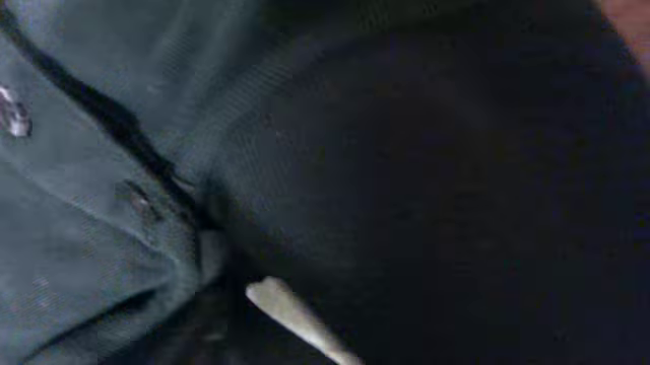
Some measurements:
point (x=388, y=286) z-depth: 10 cm
